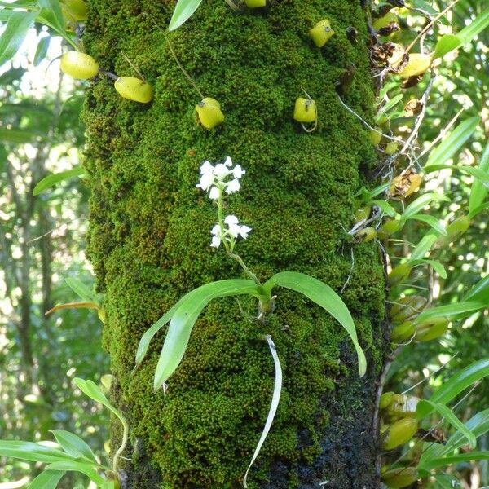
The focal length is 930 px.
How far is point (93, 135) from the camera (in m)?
0.840
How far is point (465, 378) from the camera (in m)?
0.829
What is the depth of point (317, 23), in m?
0.827
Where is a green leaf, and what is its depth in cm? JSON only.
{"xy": [190, 319], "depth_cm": 66.6}
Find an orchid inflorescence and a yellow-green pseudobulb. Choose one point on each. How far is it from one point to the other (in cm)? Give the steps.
Orchid inflorescence: pixel (217, 191), depth ≈ 71.9 cm
Yellow-green pseudobulb: pixel (134, 89), depth ≈ 80.1 cm
Gap across the image ≈ 11.9 cm
Depth gap = 80.1 − 71.9 = 8.2 cm
Distance = √(gap across the image² + depth gap²) = √(11.9² + 8.2²) = 14.5 cm
